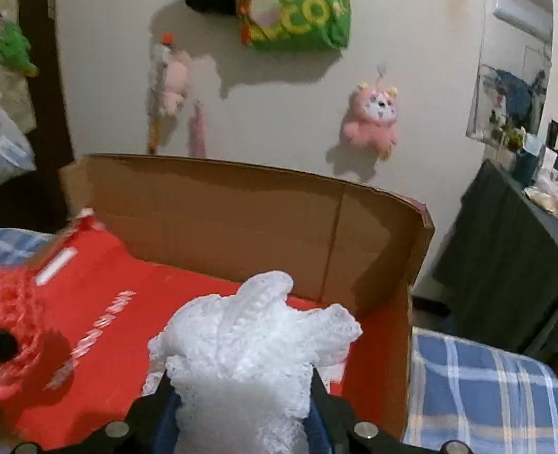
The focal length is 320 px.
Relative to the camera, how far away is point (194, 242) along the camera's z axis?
331mm

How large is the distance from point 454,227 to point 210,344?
4.192ft

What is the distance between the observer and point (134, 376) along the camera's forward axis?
0.23 meters

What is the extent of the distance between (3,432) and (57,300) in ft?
0.52

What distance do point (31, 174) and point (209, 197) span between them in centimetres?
139.7

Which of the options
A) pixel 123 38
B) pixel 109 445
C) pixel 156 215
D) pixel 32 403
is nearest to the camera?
pixel 109 445

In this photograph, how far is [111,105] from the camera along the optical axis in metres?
1.24

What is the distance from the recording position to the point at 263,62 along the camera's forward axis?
3.377ft

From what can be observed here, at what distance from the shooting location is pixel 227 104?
3.740 feet

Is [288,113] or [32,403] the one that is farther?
[288,113]

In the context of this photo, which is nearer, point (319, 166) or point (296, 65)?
point (296, 65)

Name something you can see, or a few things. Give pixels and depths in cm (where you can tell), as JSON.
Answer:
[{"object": "side table", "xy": [550, 262]}, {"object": "bath pouf", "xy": [249, 376], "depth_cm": 8.3}, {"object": "cloth-covered table", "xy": [493, 397], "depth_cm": 23.2}]

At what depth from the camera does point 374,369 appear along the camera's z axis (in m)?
0.24

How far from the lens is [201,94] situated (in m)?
1.14

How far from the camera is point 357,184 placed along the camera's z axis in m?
0.25

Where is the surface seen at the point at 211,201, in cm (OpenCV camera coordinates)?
(-6.4, -2.5, 30.1)

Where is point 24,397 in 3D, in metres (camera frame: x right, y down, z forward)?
(-0.226, 0.141, 0.183)

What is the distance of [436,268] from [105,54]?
1.70 m
